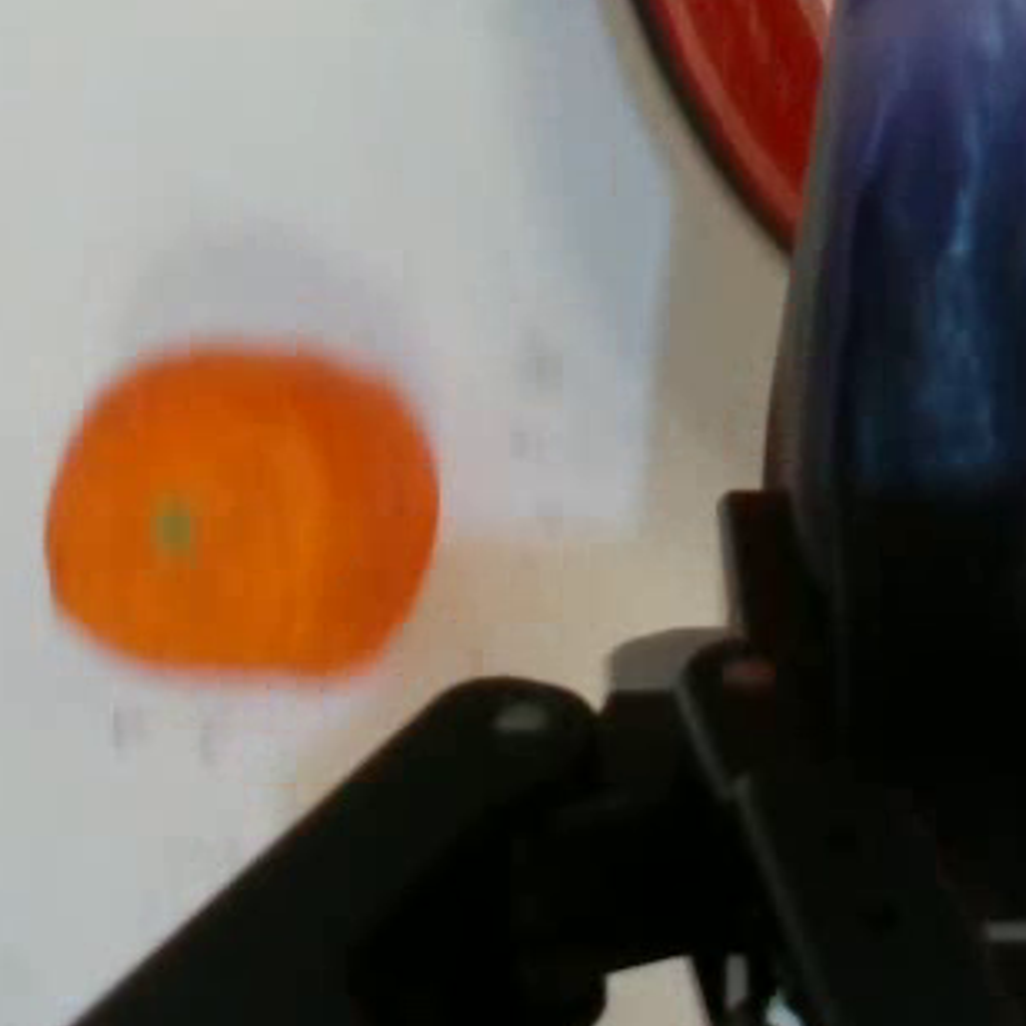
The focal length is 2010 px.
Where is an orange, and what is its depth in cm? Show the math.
Location: (241, 511)
Edge pixels: (49, 500), (438, 520)
Apparent size = sqrt((438 - 49)**2 + (520 - 500)**2) = 390 px
True size ~ 6.6 cm
Distance from the camera = focal length * true size / apparent size = 2010 * 6.6 / 390 = 34.0 cm
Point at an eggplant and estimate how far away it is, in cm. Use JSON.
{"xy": [977, 181], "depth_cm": 15.4}
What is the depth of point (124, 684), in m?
0.368
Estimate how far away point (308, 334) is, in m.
0.369
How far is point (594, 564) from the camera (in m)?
0.354
